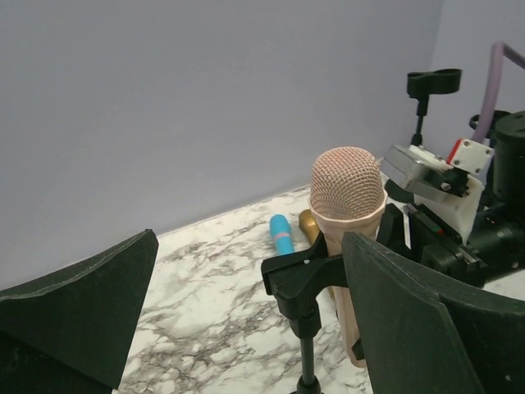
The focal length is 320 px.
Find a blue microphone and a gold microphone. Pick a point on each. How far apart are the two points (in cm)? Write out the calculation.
Blue microphone: pixel (280, 226), depth ≈ 67.2 cm
Gold microphone: pixel (308, 226), depth ≈ 66.7 cm
Difference in the image plane ≈ 5.9 cm
Depth difference = 67.2 - 66.7 = 0.5 cm
Distance = √(difference in the image plane² + depth difference²) = √(5.9² + 0.5²) = 5.9 cm
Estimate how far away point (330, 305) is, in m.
0.55
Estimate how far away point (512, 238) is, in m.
0.25
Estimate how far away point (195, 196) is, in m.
0.74
